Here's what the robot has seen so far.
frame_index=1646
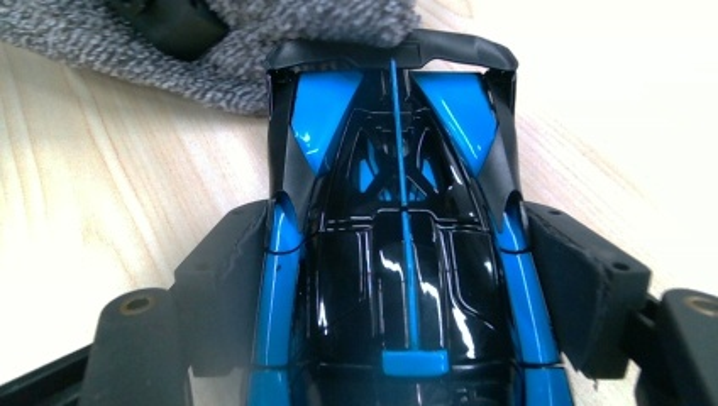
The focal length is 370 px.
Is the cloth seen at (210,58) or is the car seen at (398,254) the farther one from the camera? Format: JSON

{"value": "cloth"}

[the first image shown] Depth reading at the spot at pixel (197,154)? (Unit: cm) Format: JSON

{"value_cm": 12.6}

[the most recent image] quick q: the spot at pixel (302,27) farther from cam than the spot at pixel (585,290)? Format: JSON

{"value": true}

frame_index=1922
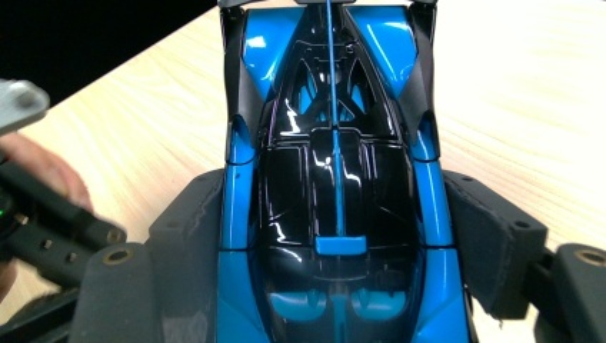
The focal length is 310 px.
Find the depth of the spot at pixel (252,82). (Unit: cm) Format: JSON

{"value_cm": 8.6}

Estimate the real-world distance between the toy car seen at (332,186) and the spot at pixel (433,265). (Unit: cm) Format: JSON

{"value_cm": 3.1}

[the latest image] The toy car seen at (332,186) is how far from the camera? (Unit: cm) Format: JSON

{"value_cm": 7.9}

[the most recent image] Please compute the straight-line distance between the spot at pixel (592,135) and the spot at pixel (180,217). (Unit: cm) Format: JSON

{"value_cm": 29.2}

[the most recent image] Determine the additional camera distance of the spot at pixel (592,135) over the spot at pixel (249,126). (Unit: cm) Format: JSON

{"value_cm": 14.5}

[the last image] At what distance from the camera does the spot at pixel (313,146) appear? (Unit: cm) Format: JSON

{"value_cm": 8.2}

